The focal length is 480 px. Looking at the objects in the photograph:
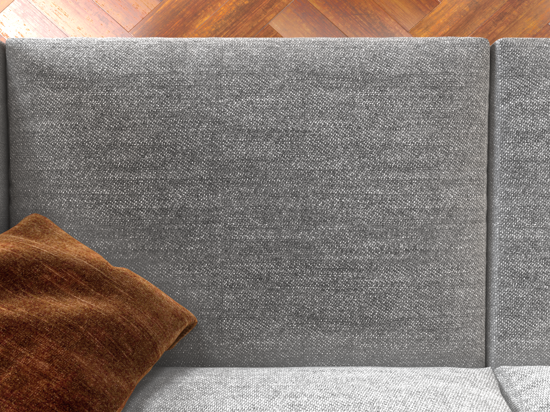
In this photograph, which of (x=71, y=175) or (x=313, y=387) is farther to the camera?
(x=71, y=175)

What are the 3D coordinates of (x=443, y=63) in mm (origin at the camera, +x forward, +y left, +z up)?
(1158, -410, 373)

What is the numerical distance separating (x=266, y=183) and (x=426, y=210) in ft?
1.29

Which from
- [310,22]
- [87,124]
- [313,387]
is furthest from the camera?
[310,22]

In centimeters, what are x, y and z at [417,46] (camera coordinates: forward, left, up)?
(117, -35, 42)

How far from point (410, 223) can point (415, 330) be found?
26 centimetres

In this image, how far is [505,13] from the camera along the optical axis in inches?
59.6

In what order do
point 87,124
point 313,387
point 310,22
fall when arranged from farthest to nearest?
point 310,22 > point 87,124 > point 313,387

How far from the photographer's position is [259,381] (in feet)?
3.49

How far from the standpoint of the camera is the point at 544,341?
1.17 metres

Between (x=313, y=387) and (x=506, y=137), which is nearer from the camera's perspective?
(x=313, y=387)

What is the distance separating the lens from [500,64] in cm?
117

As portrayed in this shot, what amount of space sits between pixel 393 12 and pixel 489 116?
54 centimetres

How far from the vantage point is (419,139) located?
1149 millimetres

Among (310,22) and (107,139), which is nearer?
(107,139)

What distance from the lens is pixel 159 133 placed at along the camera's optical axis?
1149 mm

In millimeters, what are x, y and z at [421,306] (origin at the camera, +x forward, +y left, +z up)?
(1171, -361, -221)

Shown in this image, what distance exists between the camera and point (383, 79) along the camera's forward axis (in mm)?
1156

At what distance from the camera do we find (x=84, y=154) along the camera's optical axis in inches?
45.0

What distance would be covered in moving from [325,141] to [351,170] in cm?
10

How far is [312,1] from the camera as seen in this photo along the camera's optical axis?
1535 mm

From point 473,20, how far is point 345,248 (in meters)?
0.91

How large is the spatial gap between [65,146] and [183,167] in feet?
0.94
